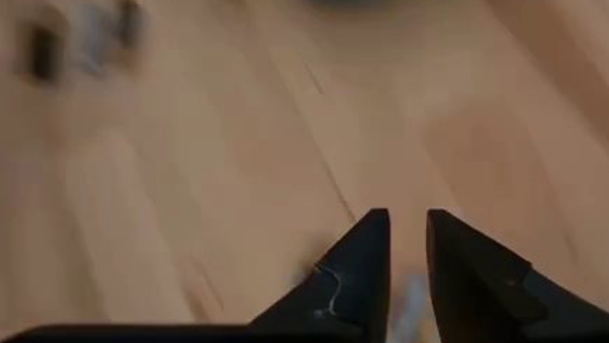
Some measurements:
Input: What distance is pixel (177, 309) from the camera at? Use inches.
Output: around 9.2 in
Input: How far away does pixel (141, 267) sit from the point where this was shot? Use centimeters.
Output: around 24.4 cm
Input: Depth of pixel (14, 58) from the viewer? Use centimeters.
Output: around 29.0 cm
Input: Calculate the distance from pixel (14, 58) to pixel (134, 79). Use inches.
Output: around 3.2 in
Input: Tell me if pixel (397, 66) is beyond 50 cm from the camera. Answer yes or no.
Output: no
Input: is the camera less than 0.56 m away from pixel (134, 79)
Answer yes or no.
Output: yes
